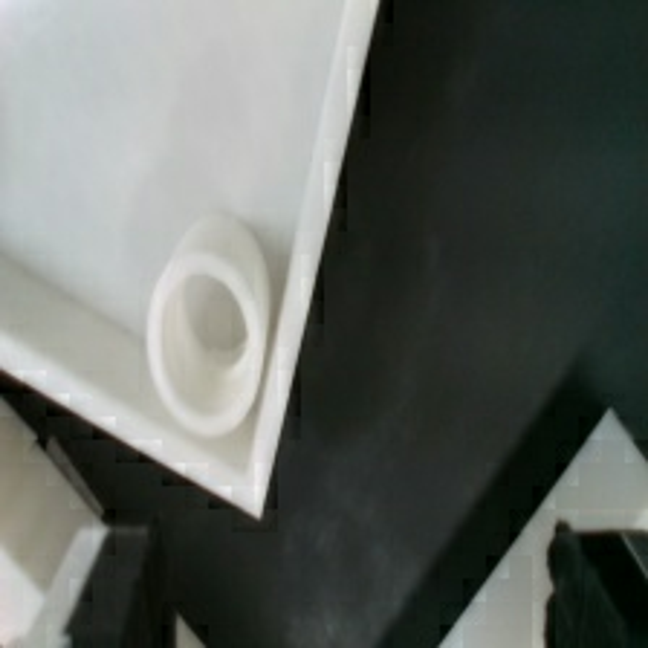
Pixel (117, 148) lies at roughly 5.7 inches from the camera.
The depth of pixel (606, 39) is 5.6 inches.
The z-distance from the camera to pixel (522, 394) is 6.6 inches.
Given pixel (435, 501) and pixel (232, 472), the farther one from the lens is pixel (435, 501).
